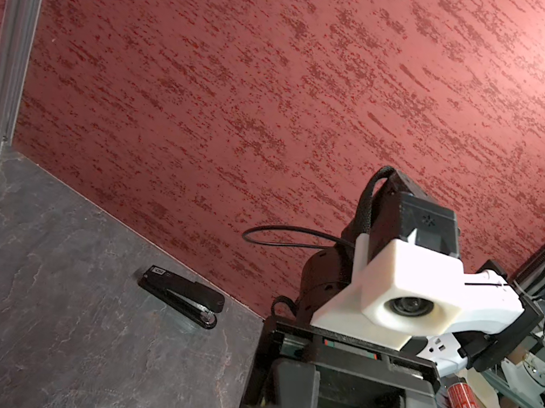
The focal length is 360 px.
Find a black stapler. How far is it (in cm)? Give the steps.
Position in the image: (186, 295)
Endpoints: (142, 275), (217, 313)
Apparent size = sqrt((217 - 142)**2 + (313 - 275)**2) = 84 px
Physical size ~ 14.5 cm
Depth = focal length * physical size / apparent size = 360 * 14.5 / 84 = 62.1 cm
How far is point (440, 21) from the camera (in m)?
0.572
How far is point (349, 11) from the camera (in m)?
0.583
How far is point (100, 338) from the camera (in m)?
0.541
